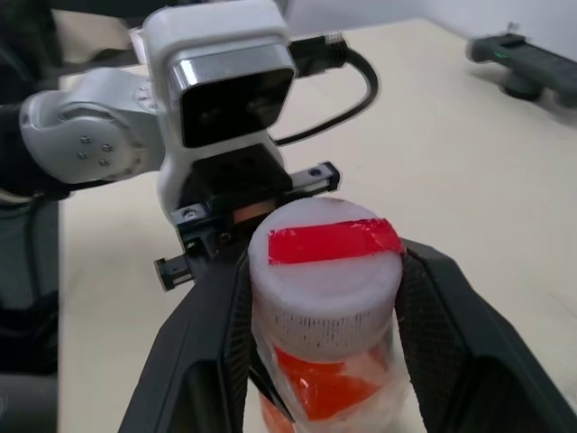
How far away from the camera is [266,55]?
112 millimetres

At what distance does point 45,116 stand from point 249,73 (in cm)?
15.8

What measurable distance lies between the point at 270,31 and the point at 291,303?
8.5cm

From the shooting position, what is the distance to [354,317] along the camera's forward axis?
7.7 centimetres

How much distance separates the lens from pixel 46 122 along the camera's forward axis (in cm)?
20.3

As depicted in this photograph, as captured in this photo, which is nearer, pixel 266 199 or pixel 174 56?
pixel 174 56

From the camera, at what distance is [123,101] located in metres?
0.208

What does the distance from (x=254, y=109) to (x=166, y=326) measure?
91 mm

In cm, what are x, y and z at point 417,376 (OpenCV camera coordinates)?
(2.9, 3.5, 7.7)

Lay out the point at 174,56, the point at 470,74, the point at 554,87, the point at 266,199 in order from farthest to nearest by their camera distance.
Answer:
1. the point at 470,74
2. the point at 554,87
3. the point at 266,199
4. the point at 174,56

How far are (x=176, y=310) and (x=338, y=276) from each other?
36 millimetres

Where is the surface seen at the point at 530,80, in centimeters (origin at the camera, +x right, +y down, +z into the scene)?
(36.5, -20.2, 52.0)

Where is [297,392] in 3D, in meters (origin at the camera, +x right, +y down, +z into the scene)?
(0.004, 0.050, 0.100)

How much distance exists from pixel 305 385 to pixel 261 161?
95 millimetres

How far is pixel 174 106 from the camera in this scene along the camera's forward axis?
11.4 cm

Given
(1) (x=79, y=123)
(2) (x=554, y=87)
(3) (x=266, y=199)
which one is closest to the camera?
(3) (x=266, y=199)

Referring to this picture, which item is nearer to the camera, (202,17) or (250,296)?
(250,296)

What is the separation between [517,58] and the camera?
52.3cm

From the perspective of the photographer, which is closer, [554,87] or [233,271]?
[233,271]

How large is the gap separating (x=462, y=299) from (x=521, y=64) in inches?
23.64

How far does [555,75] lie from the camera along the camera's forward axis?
482 millimetres

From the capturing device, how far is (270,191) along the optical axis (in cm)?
14.9

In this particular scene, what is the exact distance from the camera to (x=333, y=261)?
8.3cm
